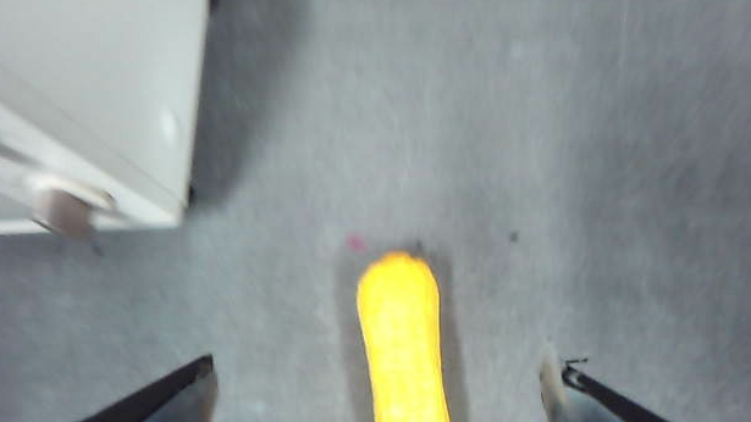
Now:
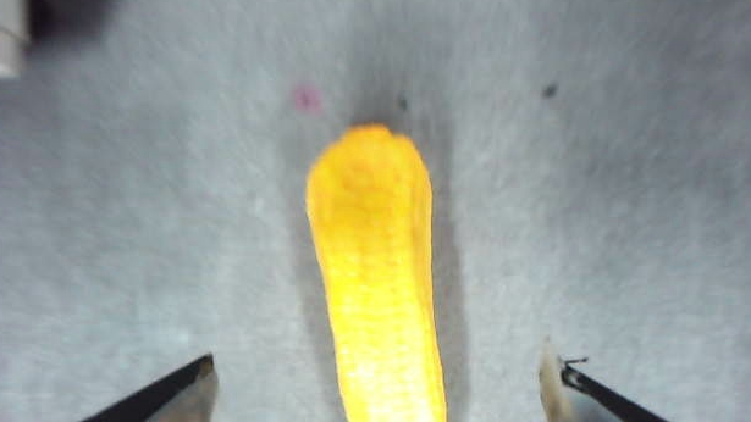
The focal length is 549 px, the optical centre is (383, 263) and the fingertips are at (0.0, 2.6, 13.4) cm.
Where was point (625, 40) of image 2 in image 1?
[559, 207]
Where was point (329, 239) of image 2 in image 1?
[372, 321]
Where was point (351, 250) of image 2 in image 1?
[387, 327]
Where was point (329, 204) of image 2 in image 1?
[372, 298]
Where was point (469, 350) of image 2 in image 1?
[469, 413]
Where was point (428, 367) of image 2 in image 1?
[439, 410]
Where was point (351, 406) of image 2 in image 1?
out of view
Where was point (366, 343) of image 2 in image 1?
[397, 391]
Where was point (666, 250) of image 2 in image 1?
[602, 338]
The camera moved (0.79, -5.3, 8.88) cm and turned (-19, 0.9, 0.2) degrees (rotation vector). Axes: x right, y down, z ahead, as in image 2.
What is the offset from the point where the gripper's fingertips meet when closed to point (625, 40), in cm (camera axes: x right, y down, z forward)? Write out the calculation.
Match in image 1: (559, 207)
Lens distortion: small
With the camera's turn undone = (559, 207) rotated by (19, -0.9, -0.2) degrees = (565, 9)
Shift in x = 565 - 625 = -60 px
Pixels from centre = 565 - 383 = 182 px
Depth = (focal length × move right - pixels from centre × move ahead) / shift = (549 × 0.79 - 182 × 8.88) / (-60) = (433.71 - 1616.16) / (-60) = -1182.45 / (-60) = 19.7 cm
Right of the camera = (x - centre x) × depth / focal length = (625 - 383) × 19.7 / 549 = 8.7 cm
Down from the camera = (y - centre y) × depth / focal length = (40 - 263) × 19.7 / 549 = -8.0 cm
Offset = (right, down, depth) - fingertips = (8.7, -8.0, 19.7) - (0.0, 2.6, 13.4) = (8.7, -10.6, 6.3) cm
Between the fingers? no
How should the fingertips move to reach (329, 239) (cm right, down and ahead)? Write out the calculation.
Match in image 1: (372, 321)
Lens distortion: small
With the camera's turn undone = (372, 321) rotated by (19, -0.9, -0.2) degrees = (363, 137)
Shift in y = 137 - 239 = -102 px
Pixels from centre = 137 - 263 = -126 px
Depth = (focal length × move down - pixels from centre × move ahead) / shift = (549 × (-5.3) - (-126) × 8.88) / (-102) = (-2909.7 - (-1118.88)) / (-102) = -1790.82 / (-102) = 17.6 cm
Right of the camera = (x - centre x) × depth / focal length = (329 - 383) × 17.6 / 549 = -1.7 cm
Down from the camera = (y - centre y) × depth / focal length = (239 - 263) × 17.6 / 549 = -0.8 cm
Offset = (right, down, depth) - fingertips = (-1.7, -0.8, 17.6) - (0.0, 2.6, 13.4) = (-1.7, -3.4, 4.2) cm
Between the fingers? no
